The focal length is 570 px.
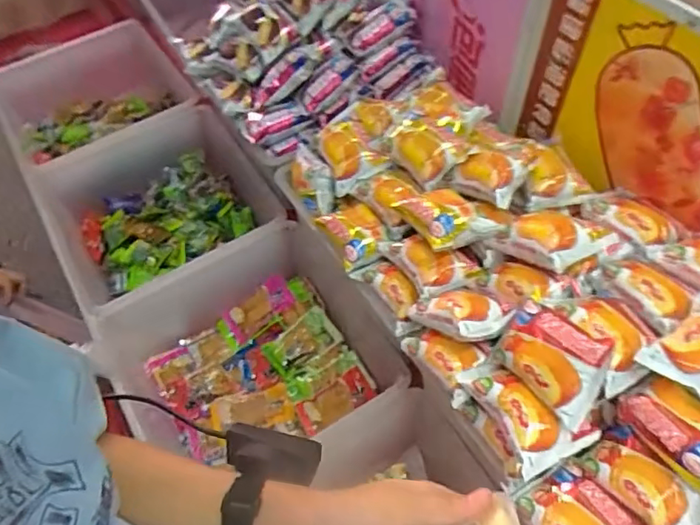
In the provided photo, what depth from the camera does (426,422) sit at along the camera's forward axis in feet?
2.134

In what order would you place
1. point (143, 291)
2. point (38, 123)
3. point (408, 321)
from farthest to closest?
1. point (38, 123)
2. point (143, 291)
3. point (408, 321)

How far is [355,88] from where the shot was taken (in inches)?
28.73

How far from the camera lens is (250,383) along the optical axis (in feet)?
2.529

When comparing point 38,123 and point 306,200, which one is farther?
point 38,123

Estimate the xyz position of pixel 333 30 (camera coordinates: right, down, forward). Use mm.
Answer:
(-21, -295, 728)

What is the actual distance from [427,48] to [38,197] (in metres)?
0.609

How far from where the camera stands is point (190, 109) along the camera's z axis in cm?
89.4

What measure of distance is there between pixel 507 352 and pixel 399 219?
0.186 m

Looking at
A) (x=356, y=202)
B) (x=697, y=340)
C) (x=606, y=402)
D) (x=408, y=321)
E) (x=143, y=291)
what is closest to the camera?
(x=697, y=340)

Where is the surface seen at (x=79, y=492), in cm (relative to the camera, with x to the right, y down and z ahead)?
(-15.7, 13.4, 33.1)

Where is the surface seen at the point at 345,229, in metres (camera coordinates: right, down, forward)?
(-0.005, -0.036, 0.634)

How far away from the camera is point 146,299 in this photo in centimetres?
74.5

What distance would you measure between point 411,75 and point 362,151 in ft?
0.599

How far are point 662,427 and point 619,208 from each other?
0.797 feet

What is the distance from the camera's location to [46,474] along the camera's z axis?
1.043 feet

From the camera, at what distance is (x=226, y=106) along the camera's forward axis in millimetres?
735

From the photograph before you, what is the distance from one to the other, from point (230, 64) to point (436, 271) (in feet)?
1.289

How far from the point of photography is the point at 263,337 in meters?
0.803

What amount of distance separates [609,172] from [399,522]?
1.623 ft

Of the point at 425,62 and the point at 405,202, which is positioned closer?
the point at 405,202

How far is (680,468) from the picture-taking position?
1.426ft
